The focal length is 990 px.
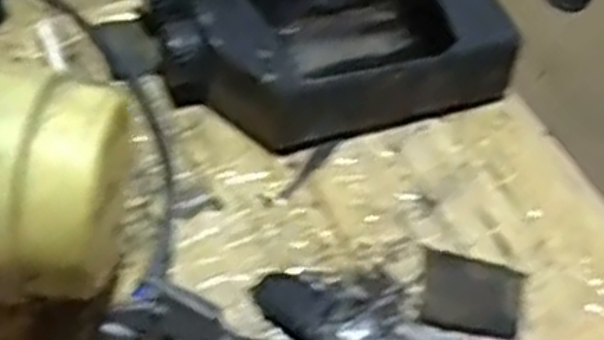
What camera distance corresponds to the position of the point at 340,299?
579 millimetres

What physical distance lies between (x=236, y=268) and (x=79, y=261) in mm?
219

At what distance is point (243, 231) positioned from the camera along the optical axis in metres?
0.62

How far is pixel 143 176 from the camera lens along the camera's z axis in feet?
2.09

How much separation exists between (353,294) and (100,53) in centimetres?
26.2

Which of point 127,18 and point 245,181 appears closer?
point 245,181

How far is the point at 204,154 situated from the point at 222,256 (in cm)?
7.9

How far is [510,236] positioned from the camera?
2.041ft

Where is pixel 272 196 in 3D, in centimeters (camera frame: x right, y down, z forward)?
(-1.9, 1.7, 63.8)

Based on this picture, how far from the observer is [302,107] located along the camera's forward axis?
25.09 inches

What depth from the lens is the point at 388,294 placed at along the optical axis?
592 millimetres

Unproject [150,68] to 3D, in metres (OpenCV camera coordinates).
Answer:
(-0.105, -0.070, 0.681)

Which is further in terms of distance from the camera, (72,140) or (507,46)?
(507,46)

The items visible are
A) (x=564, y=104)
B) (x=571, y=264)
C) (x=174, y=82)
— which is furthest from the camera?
(x=564, y=104)

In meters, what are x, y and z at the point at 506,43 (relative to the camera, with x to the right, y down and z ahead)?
(0.136, -0.084, 0.660)

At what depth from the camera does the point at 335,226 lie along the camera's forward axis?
61.9 cm

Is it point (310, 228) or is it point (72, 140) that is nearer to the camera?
point (72, 140)

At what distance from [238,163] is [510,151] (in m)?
0.18

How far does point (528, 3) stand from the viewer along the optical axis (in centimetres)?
162.5

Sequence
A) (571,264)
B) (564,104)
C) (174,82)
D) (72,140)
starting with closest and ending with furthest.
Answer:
(72,140) < (571,264) < (174,82) < (564,104)

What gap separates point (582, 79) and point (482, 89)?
0.91m

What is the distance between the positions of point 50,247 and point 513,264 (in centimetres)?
31.4

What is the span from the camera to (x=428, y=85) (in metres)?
0.65
